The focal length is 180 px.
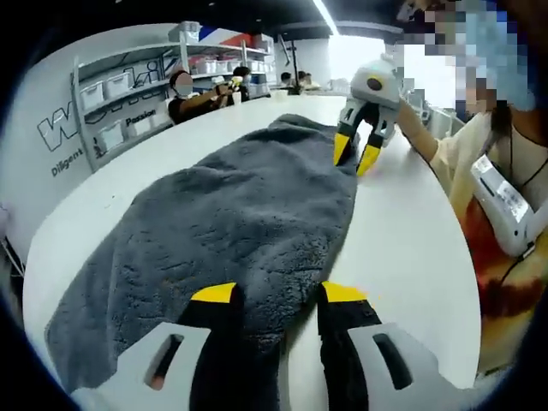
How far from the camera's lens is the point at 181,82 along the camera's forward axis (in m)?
1.257

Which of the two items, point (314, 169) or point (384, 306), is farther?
point (314, 169)

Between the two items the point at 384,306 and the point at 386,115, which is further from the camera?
the point at 386,115

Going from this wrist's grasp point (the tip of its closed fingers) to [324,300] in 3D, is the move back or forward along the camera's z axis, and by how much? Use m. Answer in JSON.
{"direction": "back", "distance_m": 0.038}

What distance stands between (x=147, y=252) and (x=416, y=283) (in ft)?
0.825

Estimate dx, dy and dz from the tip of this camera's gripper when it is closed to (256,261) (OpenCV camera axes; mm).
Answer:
(-13, -7, 10)

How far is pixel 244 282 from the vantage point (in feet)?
0.396

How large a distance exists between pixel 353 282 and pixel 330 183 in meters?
0.124

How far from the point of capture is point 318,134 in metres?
0.357

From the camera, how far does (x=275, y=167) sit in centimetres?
25.6

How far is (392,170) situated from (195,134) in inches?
23.58

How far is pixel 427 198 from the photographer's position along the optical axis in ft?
0.612

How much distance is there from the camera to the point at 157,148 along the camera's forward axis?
0.520 meters

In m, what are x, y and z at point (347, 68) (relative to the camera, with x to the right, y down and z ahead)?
(2.121, -4.130, 4.035)

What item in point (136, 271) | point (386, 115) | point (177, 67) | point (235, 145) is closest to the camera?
point (136, 271)

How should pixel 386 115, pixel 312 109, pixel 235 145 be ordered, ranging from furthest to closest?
pixel 312 109
pixel 235 145
pixel 386 115

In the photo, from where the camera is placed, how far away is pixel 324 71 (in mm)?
4399

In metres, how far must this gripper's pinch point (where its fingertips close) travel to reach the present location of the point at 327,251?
0.046

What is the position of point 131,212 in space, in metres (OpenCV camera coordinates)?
(-0.206, 0.011, 0.195)

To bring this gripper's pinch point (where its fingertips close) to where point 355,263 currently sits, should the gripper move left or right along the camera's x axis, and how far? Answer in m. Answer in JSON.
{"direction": "right", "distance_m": 0.067}

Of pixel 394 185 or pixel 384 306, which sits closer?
pixel 384 306

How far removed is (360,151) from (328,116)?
369 millimetres

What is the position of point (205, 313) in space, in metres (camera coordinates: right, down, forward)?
(-0.034, 0.052, 0.071)

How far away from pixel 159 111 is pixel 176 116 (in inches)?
37.90

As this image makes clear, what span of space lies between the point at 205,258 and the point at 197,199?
0.313ft

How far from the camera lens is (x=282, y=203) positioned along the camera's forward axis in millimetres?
191

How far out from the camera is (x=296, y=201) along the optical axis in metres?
0.192
